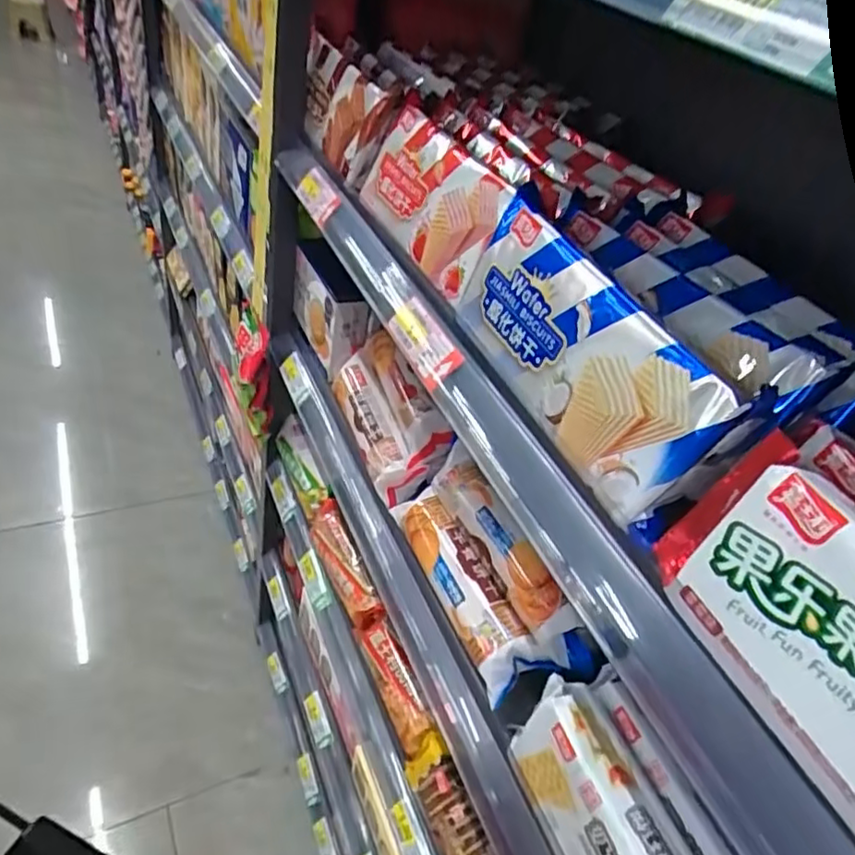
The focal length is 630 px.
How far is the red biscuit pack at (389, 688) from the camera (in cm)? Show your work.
Opposite edges: (369, 624), (420, 747)
Real size ≈ 16.8 cm
Size in pixels = √((420 - 369)² + (747 - 624)²) = 133 px
Distance from the camera = focal length × real size / size in pixels = 630 × 16.8 / 133 = 79.6 cm
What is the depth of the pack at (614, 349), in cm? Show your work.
Opposite edges: (503, 210), (744, 436)
Real size ≈ 22.4 cm
Size in pixels = √((744 - 503)² + (436 - 210)²) = 330 px
Distance from the camera = focal length × real size / size in pixels = 630 × 22.4 / 330 = 42.8 cm
